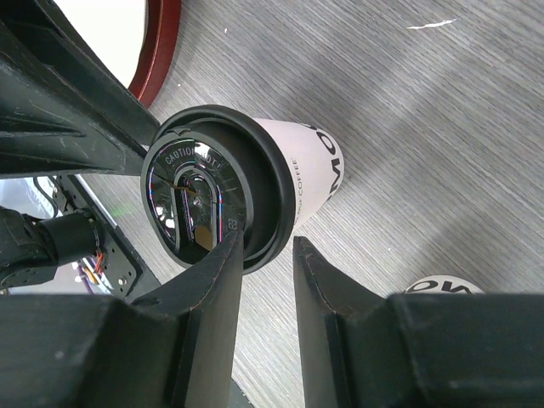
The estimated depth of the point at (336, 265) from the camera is 26.9cm.
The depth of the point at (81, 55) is 15.9cm.
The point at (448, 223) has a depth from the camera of 21.5cm.
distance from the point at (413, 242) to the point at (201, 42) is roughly 24.1cm
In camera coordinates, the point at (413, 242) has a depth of 23.1cm.
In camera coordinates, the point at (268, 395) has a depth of 35.1cm.
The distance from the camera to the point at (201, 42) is 29.1cm.
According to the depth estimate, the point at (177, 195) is 16.7cm from the camera.
